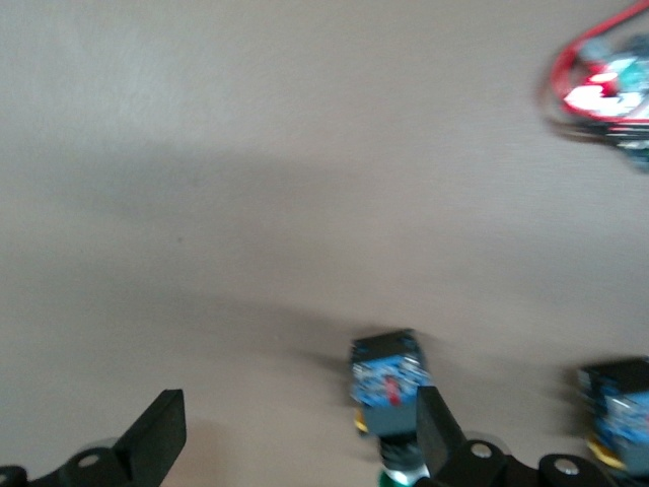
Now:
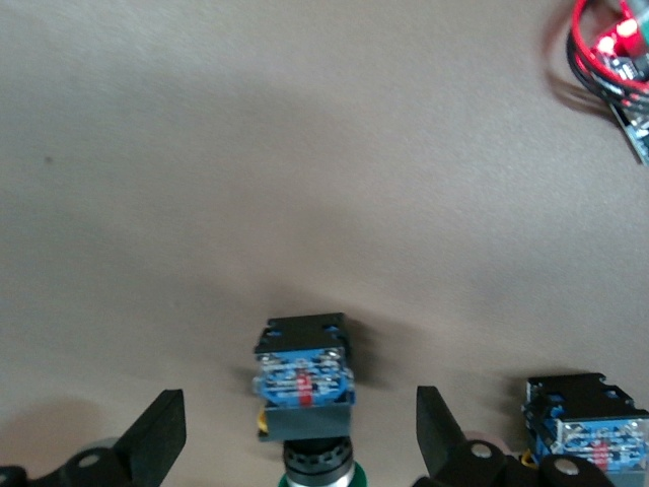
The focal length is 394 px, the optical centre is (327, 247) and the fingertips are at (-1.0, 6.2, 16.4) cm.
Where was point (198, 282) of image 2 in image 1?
[295, 316]
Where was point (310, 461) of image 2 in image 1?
[402, 450]
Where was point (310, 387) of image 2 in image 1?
[397, 389]
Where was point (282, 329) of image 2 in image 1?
[366, 346]
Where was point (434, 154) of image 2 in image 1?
[466, 193]
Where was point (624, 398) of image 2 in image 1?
out of view
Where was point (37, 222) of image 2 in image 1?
[174, 285]
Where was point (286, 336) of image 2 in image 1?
[371, 350]
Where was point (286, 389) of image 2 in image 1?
[377, 392]
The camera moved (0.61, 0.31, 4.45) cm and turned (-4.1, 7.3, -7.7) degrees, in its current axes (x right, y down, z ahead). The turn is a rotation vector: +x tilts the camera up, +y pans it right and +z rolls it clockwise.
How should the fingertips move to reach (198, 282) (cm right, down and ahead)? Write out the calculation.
Same point in image 1: (295, 316)
Lens distortion: small
Corrected for the turn = (295, 316) rotated by (4.1, -7.3, 7.7) degrees = (237, 280)
Disparity in x = 237 − 198 = 39 px
Pixels from centre = 237 − 327 = -90 px
Depth = (focal length × move right − pixels from centre × move ahead) ÷ disparity = (394 × 0.61 − (-90) × 4.45) ÷ 39 = (240.34 − (-400.5)) ÷ 39 = 640.84 ÷ 39 = 16.4 cm
Right of the camera = (x − centre x) × depth ÷ focal length = (198 − 327) × 16.4 ÷ 394 = -5.4 cm
Down from the camera = (y − centre y) × depth ÷ focal length = (282 − 247) × 16.4 ÷ 394 = 1.5 cm
From the fingertips = (right, down, depth) − fingertips = (-5.4, 1.5, 16.4) − (-1.0, 6.2, 16.4) = (-4.4, -4.7, 0.0) cm
Between the fingers? no
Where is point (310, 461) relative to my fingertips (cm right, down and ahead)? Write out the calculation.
Same point in image 1: (402, 450)
Lens distortion: small
Corrected for the turn = (402, 450) rotated by (4.1, -7.3, 7.7) degrees = (325, 418)
Disparity in y = 418 − 461 = -43 px
Pixels from centre = 418 − 247 = 171 px
Depth = (focal length × move down − pixels from centre × move ahead) ÷ disparity = (394 × 0.31 − 171 × 4.45) ÷ (-43) = (122.14 − 760.95) ÷ (-43) = -638.81 ÷ (-43) = 14.9 cm
Right of the camera = (x − centre x) × depth ÷ focal length = (310 − 327) × 14.9 ÷ 394 = -0.6 cm
Down from the camera = (y − centre y) × depth ÷ focal length = (461 − 247) × 14.9 ÷ 394 = 8.1 cm
From the fingertips = (right, down, depth) − fingertips = (-0.6, 8.1, 14.9) − (-1.0, 6.2, 16.4) = (0.4, 1.9, -1.5) cm
Between the fingers? maybe
